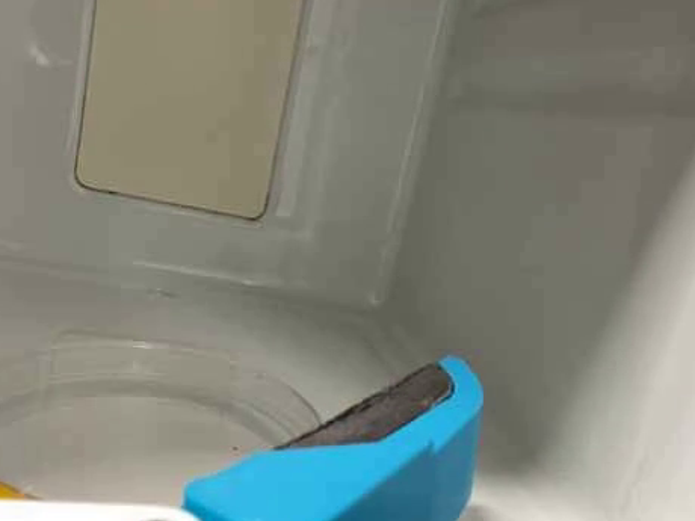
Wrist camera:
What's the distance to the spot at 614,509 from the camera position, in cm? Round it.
It's about 18 centimetres away.
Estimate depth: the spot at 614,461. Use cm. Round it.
Depth: 18 centimetres.
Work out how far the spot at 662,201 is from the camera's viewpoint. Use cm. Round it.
It's 18 centimetres away.
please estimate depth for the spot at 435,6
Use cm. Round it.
32 centimetres.
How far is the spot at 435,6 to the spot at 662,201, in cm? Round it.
Roughly 17 centimetres in a straight line.
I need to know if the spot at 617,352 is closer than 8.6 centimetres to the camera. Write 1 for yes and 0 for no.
0
